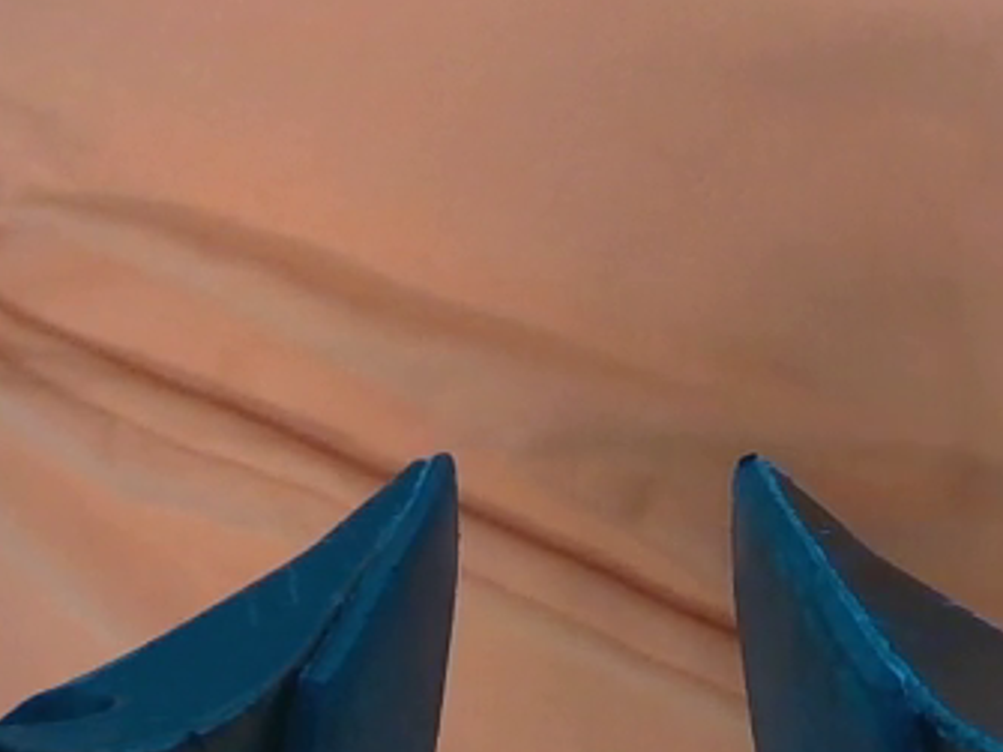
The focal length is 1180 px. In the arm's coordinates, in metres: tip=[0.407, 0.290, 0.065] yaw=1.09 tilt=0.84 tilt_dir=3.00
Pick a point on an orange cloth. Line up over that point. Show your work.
Orange cloth: pixel (609, 151)
Going straight down, the gripper lands at: (701, 429)
Offset right in the image ~ -0.015 m
Offset up in the image ~ 0.045 m
Image right, in the arm's axes = (cos(yaw), sin(yaw)) = (cos(1.09), sin(1.09)) = (0.462, 0.887)
Image up, in the arm's axes = (-sin(yaw), cos(yaw)) = (-0.887, 0.462)
Move = offset right * image right + offset up * image up = -0.015 * (0.462, 0.887) + 0.045 * (-0.887, 0.462) = (-0.047, 0.007) m
Target = tip + move = (0.407, 0.290) + (-0.047, 0.007) = (0.360, 0.297) m
Length of the move = sqrt((-0.047)**2 + 0.007**2) = 0.048 m
Lined up to begin with (within 0.02 m)? 0.048 >= 0.02, so no
